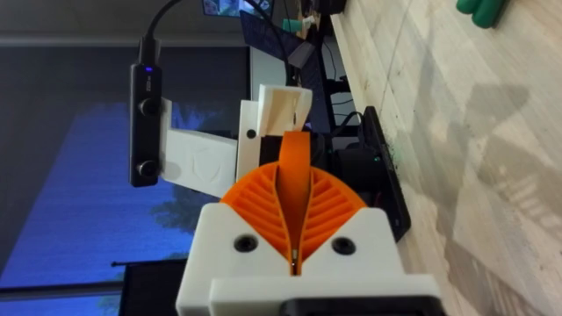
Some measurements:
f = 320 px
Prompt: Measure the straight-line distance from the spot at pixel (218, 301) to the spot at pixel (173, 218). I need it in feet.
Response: Roughly 9.3 feet

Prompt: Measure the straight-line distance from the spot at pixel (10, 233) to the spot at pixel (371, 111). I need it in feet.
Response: Roughly 10.6 feet

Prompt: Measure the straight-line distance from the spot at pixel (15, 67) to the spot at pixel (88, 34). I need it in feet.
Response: Roughly 2.4 feet

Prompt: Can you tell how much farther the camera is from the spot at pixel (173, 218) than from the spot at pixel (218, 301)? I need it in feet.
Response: Roughly 8.6 feet

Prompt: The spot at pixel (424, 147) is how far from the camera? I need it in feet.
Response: Roughly 1.2 feet

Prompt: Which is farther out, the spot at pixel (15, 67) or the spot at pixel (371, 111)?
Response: The spot at pixel (15, 67)

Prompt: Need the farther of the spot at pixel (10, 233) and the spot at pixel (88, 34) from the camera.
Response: The spot at pixel (88, 34)

